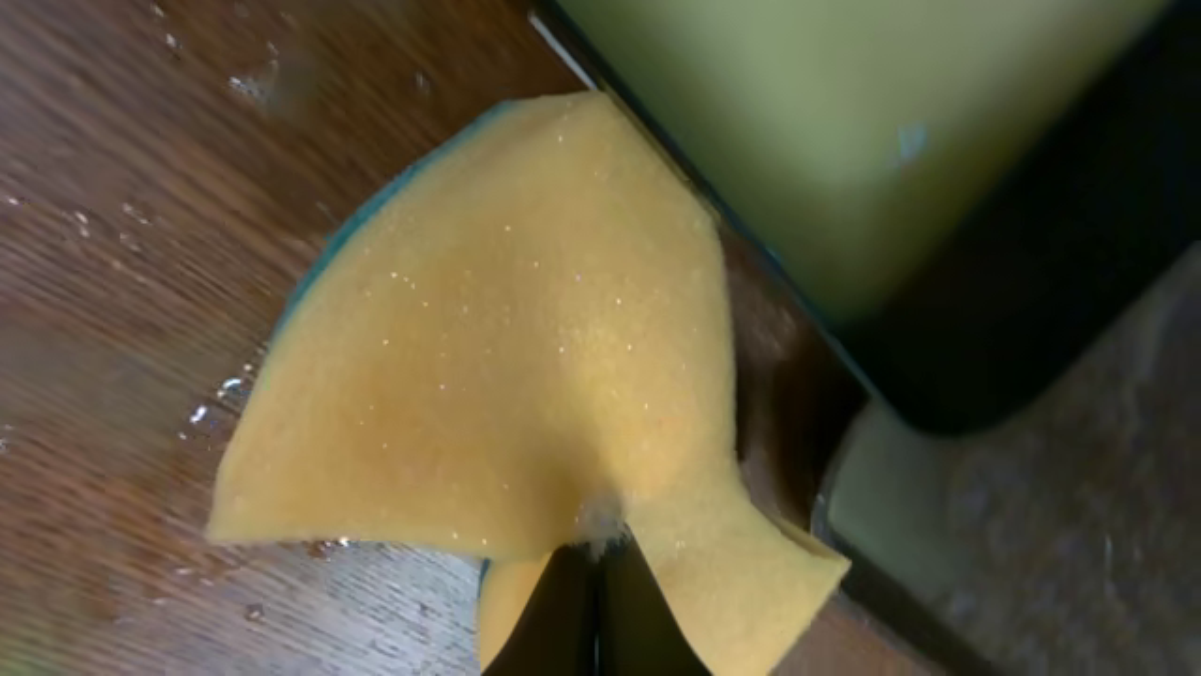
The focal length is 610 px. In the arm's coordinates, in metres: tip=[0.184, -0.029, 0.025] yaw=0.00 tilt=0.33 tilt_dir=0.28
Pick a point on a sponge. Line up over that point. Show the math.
Sponge: pixel (494, 393)
Where the gripper would land: (552, 463)
Error right in the image ≈ -0.010 m
Error up in the image ≈ 0.015 m
Image right, in the arm's axes = (cos(yaw), sin(yaw)) = (cos(0.00), sin(0.00)) = (1.000, 0.000)
Image up, in the arm's axes = (-sin(yaw), cos(yaw)) = (0.000, 1.000)
Move = error right × image right + error up × image up = -0.010 × (1.000, 0.000) + 0.015 × (0.000, 1.000) = (-0.010, 0.015) m
New position = tip + move = (0.184, -0.029) + (-0.010, 0.015) = (0.174, -0.014) m
Length of the move = √((-0.010)² + 0.015²) = 0.018 m
Lined up already (within 0.02 m)? 0.018 < 0.02, so yes
